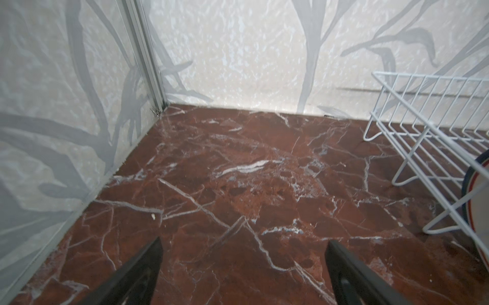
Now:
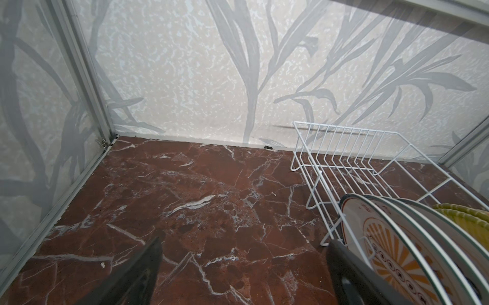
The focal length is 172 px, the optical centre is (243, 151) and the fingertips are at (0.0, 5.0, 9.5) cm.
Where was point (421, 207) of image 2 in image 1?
out of view
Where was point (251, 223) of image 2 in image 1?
[316, 193]
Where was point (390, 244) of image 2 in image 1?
out of view
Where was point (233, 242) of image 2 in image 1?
[295, 213]
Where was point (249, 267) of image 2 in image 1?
[318, 244]
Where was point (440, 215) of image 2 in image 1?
out of view
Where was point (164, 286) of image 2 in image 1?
[215, 248]
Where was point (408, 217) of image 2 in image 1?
out of view
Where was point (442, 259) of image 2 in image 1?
out of view
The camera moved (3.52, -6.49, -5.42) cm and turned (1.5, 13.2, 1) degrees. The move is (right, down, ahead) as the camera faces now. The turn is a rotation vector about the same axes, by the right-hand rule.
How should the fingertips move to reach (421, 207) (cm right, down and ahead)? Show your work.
Same point in image 1: out of view, so can't triangulate
Estimated depth ~ 21.4 cm
Right of the camera ~ 22.2 cm
Down from the camera ~ 6.5 cm
Offset = (right, down, depth) - fingertips = (22.2, 6.5, 21.4) - (0.0, 5.0, 9.5) = (22.2, 1.5, 11.9) cm
Would the fingertips close on that exact spot? no
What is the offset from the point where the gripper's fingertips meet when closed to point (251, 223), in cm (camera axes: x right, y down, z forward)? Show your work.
Same point in image 1: (316, 193)
Lens distortion: small, but non-square pixels can throw off triangulation
Estimated depth ~ 34.0 cm
Right of the camera ~ 1.5 cm
Down from the camera ~ 13.2 cm
Offset = (right, down, depth) - fingertips = (1.5, 13.2, 34.0) - (0.0, 5.0, 9.5) = (1.5, 8.2, 24.5) cm
Would the fingertips close on that exact spot? no
